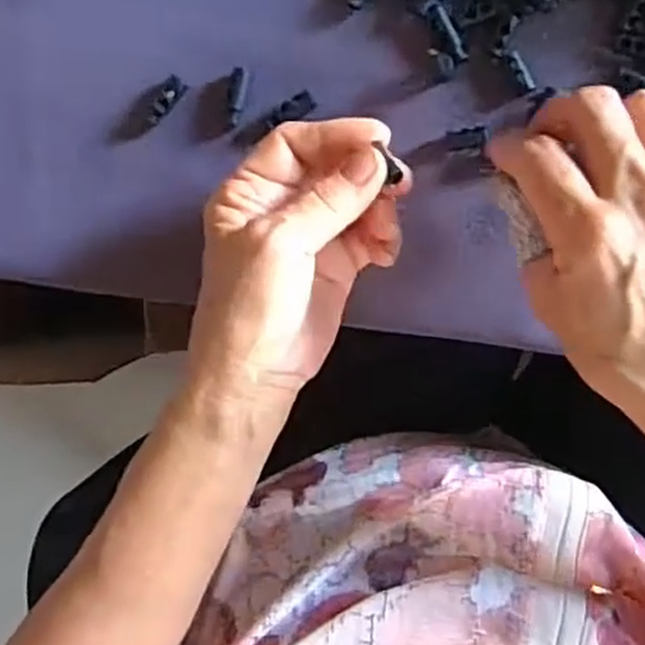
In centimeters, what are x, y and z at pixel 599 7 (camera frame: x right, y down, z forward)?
(11.7, -13.2, 32.3)

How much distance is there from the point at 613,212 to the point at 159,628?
0.258m

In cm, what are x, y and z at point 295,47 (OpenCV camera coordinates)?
(-1.1, -12.1, 35.4)

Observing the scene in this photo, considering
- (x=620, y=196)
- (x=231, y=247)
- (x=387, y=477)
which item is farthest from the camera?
(x=387, y=477)

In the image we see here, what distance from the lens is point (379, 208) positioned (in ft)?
1.050

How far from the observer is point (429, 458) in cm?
41.0

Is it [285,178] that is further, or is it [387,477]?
[387,477]

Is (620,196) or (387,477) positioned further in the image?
(387,477)

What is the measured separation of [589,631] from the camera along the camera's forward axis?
30.4 cm

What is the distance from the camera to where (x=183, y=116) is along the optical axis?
36.3 cm

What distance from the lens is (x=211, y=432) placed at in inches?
12.29

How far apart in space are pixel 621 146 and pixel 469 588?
0.619 feet

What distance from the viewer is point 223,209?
1.041ft

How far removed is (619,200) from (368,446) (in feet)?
0.751

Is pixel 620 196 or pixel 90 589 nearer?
pixel 620 196

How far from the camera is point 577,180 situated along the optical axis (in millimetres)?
263

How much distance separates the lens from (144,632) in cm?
33.8

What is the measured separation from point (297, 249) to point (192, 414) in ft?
0.252

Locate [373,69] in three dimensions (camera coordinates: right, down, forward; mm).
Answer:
(24, -111, 348)

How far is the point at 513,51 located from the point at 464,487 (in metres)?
0.203

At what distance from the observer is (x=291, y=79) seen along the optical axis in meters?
0.354

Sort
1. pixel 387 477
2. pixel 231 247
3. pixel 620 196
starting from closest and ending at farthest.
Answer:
1. pixel 620 196
2. pixel 231 247
3. pixel 387 477

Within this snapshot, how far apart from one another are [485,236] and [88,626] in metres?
0.241
